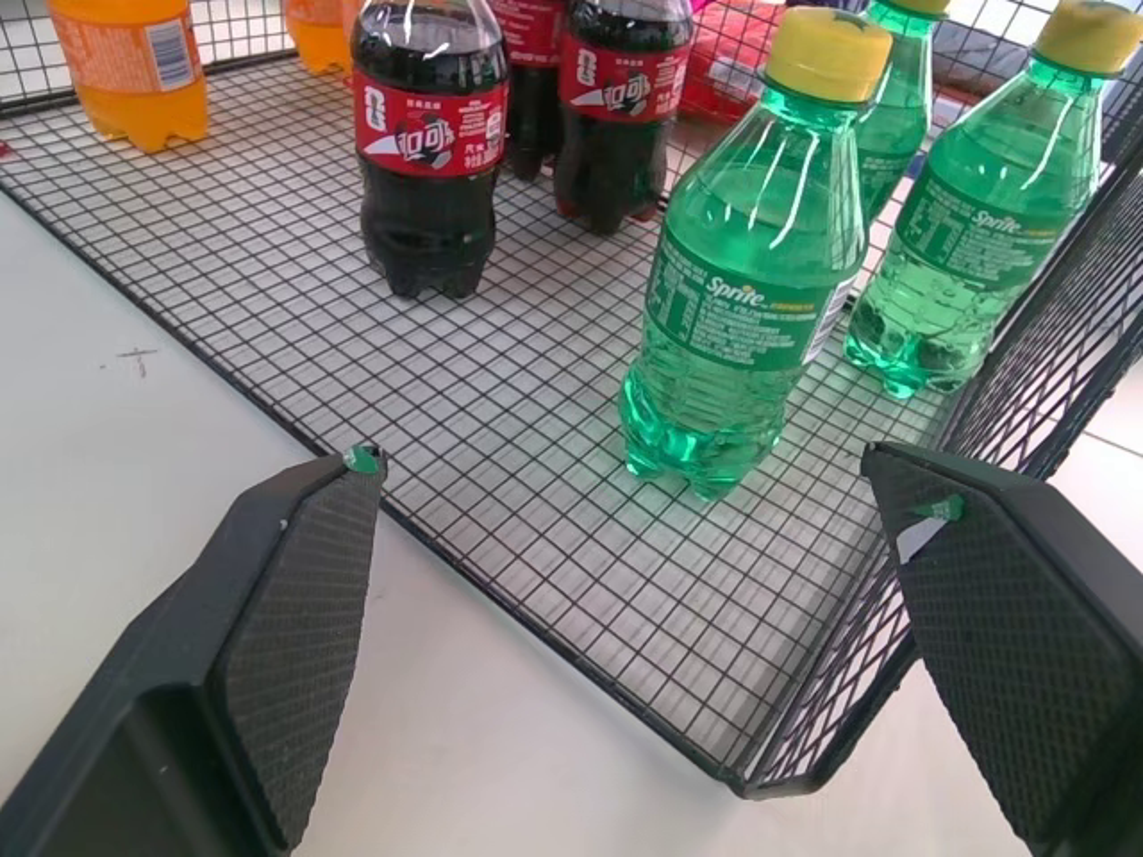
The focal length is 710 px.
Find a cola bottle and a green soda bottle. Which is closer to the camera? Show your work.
Cola bottle: pixel (425, 134), depth ~ 27.3 cm
Green soda bottle: pixel (759, 250), depth ~ 20.1 cm
Depths: 20.1 < 27.3
Closer to the camera: green soda bottle
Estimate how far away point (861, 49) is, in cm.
17.5
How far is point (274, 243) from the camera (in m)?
0.347
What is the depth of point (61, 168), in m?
0.361
